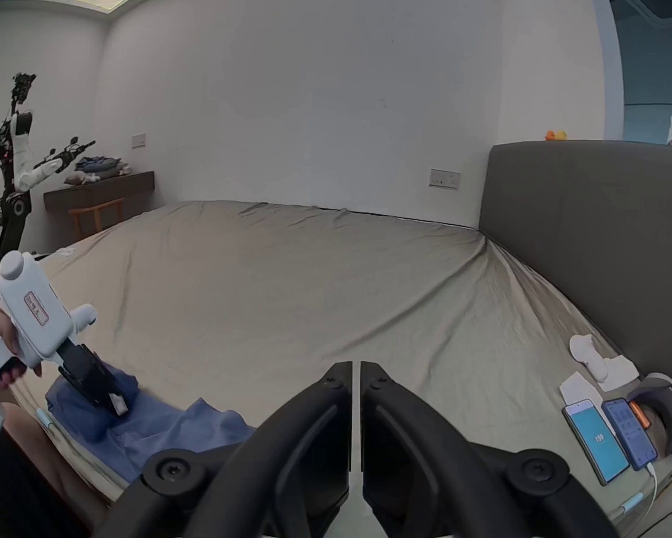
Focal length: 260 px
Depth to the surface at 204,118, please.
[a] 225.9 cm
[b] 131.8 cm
b
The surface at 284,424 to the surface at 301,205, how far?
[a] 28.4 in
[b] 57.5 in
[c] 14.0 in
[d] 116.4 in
b
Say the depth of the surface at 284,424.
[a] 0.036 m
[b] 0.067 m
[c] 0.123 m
b
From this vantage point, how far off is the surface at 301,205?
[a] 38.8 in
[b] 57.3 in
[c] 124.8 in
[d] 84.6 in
b
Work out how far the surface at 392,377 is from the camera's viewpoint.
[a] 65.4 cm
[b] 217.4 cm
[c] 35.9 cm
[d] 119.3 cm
c
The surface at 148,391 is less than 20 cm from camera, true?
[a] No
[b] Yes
a
